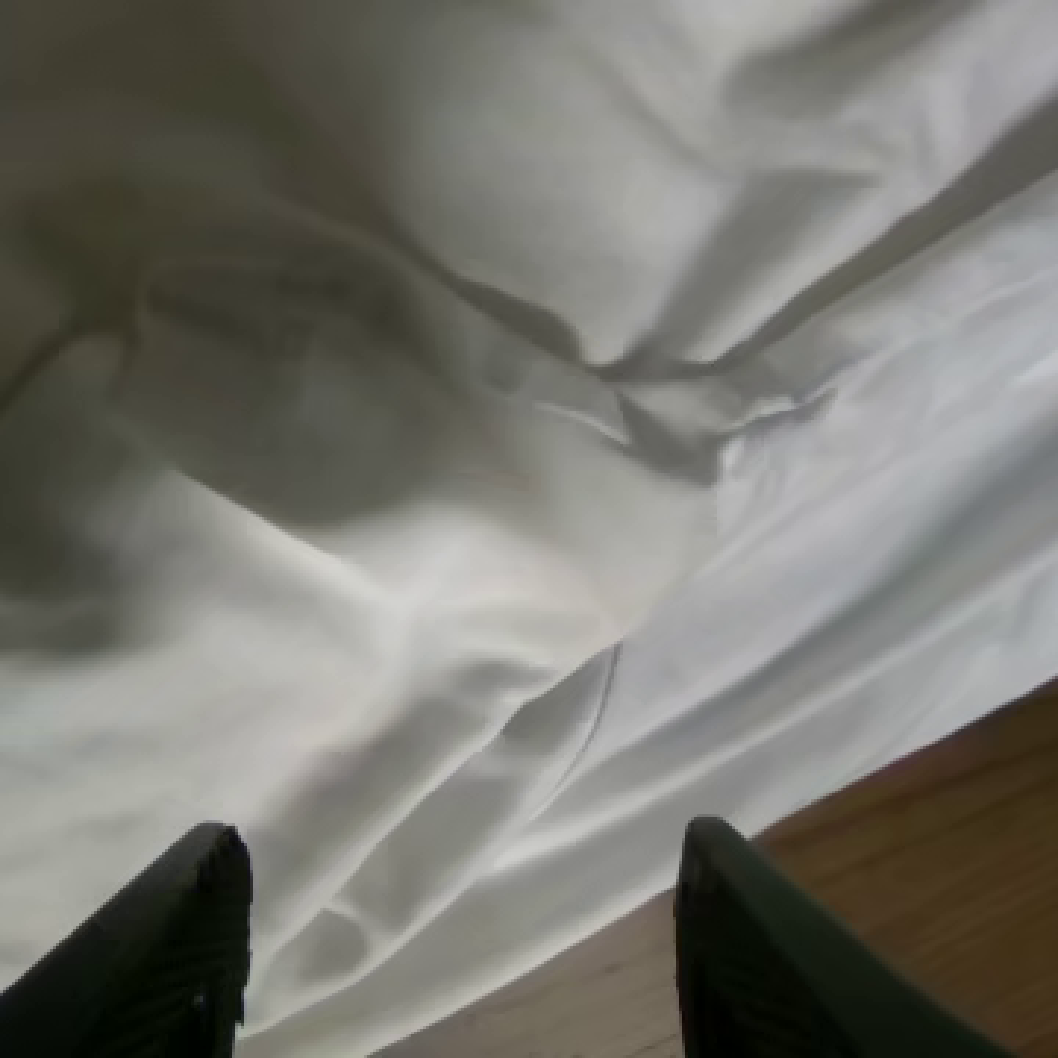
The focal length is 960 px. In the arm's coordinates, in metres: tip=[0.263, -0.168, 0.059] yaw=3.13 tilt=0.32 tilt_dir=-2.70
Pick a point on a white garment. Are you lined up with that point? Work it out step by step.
White garment: pixel (163, 377)
Spot straight below the gripper: (320, 612)
Offset right in the picture ≈ -0.021 m
Offset up in the picture ≈ 0.039 m
Picture right, in the arm's axes = (cos(yaw), sin(yaw)) = (cos(3.13), sin(3.13)) = (-1.000, 0.012)
Picture up, in the arm's axes = (-sin(yaw), cos(yaw)) = (-0.012, -1.000)
Move = offset right × picture right + offset up × picture up = -0.021 × (-1.000, 0.012) + 0.039 × (-0.012, -1.000) = (0.021, -0.039) m
Goal = tip + move = (0.263, -0.168) + (0.021, -0.039) = (0.284, -0.207) m
Length of the move = √(0.021² + (-0.039)²) = 0.044 m
Lined up (within 0.02 m)? 0.044 ≥ 0.02, so no
